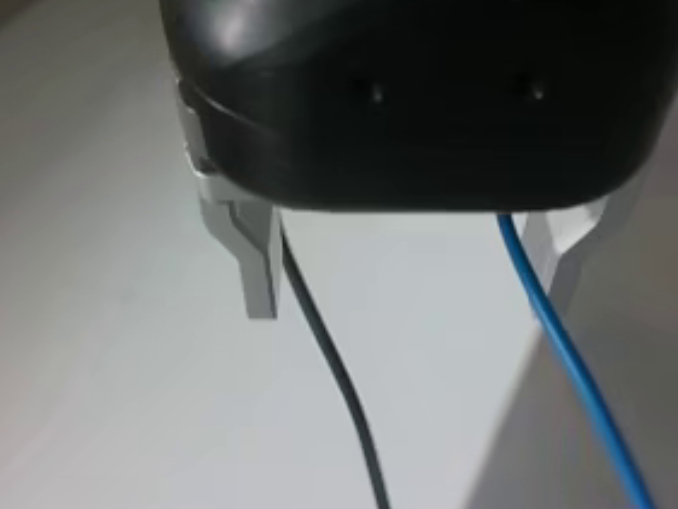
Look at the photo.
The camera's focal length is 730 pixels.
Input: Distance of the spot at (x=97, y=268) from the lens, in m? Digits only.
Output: 1.404
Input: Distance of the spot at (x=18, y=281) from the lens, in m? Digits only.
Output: 1.426
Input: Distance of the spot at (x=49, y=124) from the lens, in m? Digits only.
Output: 1.837
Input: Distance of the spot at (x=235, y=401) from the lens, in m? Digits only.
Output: 1.106
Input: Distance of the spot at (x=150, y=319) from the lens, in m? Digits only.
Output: 1.276
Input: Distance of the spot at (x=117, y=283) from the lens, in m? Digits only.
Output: 1.363
